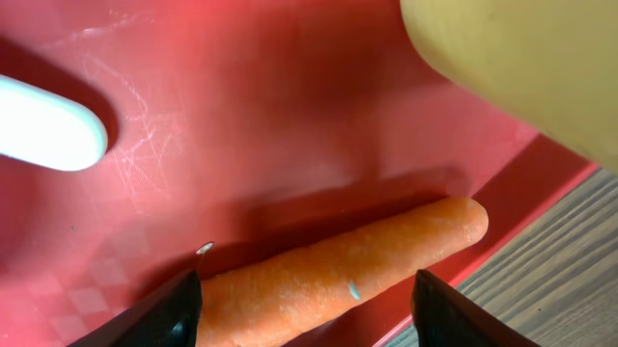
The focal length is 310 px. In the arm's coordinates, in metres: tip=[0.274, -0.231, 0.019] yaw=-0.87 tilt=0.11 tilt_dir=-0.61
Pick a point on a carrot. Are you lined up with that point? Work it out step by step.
Carrot: pixel (337, 275)
Spot straight below the gripper: (305, 272)
Offset right in the image: about 0.011 m
Offset up in the image: about -0.001 m
Image right, in the arm's axes = (cos(yaw), sin(yaw)) = (cos(-0.87), sin(-0.87)) = (0.645, -0.764)
Image up, in the arm's axes = (-sin(yaw), cos(yaw)) = (0.764, 0.645)
Move = offset right * image right + offset up * image up = 0.011 * (0.645, -0.764) + (-0.001) * (0.764, 0.645) = (0.006, -0.009) m
Goal = tip + move = (0.274, -0.231) + (0.006, -0.009) = (0.280, -0.240) m
Distance to move = sqrt(0.006^2 + (-0.009)^2) = 0.011 m
Lined up (within 0.02 m)? 0.011 < 0.02, so yes
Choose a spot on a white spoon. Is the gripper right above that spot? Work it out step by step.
White spoon: pixel (48, 125)
Spot straight below the gripper: (305, 272)
Offset right in the image: about -0.068 m
Offset up in the image: about 0.047 m
Image right, in the arm's axes = (cos(yaw), sin(yaw)) = (cos(-0.87), sin(-0.87)) = (0.645, -0.764)
Image up, in the arm's axes = (-sin(yaw), cos(yaw)) = (0.764, 0.645)
Move = offset right * image right + offset up * image up = -0.068 * (0.645, -0.764) + 0.047 * (0.764, 0.645) = (-0.008, 0.082) m
Goal = tip + move = (0.274, -0.231) + (-0.008, 0.082) = (0.266, -0.149) m
Distance to move = sqrt((-0.008)^2 + 0.082^2) = 0.082 m
Lined up (within 0.02 m)? 0.082 >= 0.02, so no
